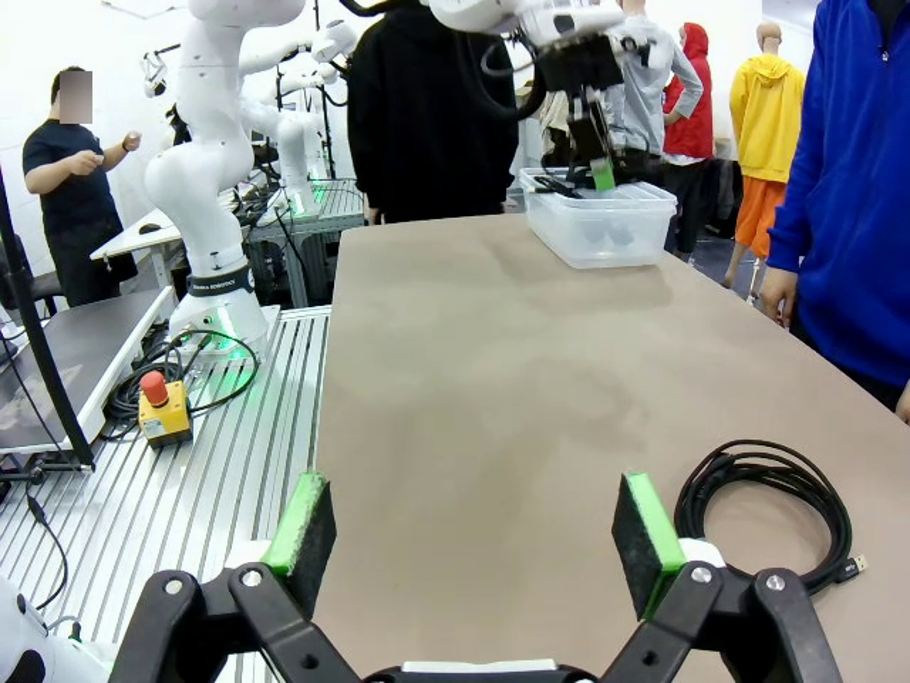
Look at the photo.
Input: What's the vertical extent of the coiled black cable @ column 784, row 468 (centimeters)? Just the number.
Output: 2.3
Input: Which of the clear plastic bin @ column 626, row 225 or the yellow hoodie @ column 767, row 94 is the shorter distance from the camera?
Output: clear plastic bin
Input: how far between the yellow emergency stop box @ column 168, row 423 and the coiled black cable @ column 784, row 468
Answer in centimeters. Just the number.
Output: 75.8
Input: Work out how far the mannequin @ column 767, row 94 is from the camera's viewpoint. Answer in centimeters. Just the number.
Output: 219.9
